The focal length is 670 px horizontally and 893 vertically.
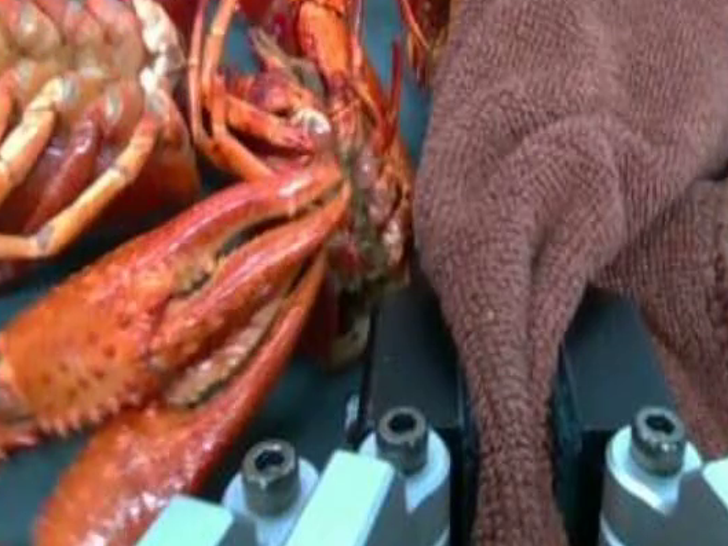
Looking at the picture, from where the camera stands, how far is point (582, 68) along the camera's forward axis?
0.126 m

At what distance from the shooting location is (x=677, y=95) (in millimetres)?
135

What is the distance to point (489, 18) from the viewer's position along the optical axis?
0.130m

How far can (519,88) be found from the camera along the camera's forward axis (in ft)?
0.403

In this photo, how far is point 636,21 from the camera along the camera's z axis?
0.133 meters

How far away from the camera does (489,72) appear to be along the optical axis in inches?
4.96

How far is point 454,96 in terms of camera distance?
126 mm

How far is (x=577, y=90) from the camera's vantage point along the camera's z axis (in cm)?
12.4

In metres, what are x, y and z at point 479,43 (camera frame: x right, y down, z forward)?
(0.023, -0.034, 0.128)

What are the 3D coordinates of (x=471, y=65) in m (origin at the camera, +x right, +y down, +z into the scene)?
(0.021, -0.030, 0.127)

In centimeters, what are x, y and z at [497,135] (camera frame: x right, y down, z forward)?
(2.5, -1.9, 11.9)

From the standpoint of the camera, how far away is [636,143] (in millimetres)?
122
